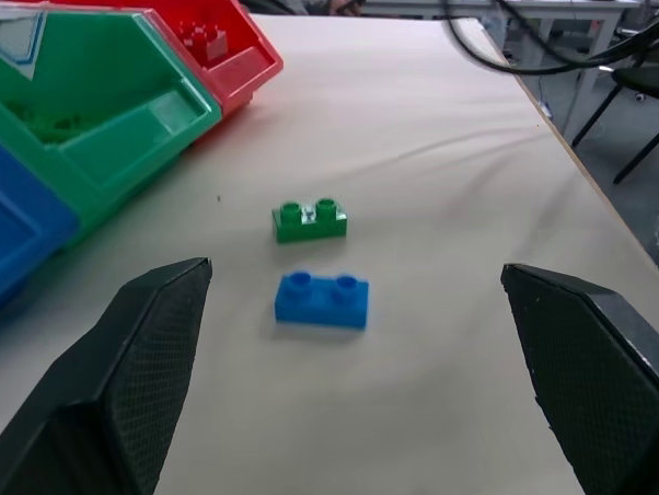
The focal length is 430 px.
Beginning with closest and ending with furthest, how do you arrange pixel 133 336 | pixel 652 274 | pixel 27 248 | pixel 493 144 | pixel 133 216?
1. pixel 133 336
2. pixel 27 248
3. pixel 652 274
4. pixel 133 216
5. pixel 493 144

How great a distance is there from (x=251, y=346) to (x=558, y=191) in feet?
0.62

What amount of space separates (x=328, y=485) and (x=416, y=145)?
0.738 feet

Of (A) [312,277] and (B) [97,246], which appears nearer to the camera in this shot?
(A) [312,277]

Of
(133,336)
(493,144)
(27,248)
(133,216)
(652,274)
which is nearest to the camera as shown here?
(133,336)

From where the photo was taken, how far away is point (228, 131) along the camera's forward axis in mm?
304

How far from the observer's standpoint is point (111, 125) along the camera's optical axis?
18.5 centimetres

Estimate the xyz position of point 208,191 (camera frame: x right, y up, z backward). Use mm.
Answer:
(-67, 31, -237)

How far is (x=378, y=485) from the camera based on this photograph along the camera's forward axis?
0.11 m

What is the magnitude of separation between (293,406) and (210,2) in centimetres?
34.5

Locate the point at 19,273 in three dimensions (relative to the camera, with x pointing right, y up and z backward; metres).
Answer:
(-0.097, -0.008, -0.133)

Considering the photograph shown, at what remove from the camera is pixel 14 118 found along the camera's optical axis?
0.15 m

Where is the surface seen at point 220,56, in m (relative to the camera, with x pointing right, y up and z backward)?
(-0.073, 0.128, -0.287)

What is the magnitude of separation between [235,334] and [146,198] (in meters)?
0.12

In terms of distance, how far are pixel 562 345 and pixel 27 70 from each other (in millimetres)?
300

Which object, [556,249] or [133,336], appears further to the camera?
[556,249]

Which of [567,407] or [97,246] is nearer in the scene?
[567,407]

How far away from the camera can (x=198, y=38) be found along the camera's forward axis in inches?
10.44

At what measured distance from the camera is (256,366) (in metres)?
0.14

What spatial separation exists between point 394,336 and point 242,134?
20.6cm

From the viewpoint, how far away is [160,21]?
24.3 cm

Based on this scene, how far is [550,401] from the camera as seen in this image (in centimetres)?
8.1

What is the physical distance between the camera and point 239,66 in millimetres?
294
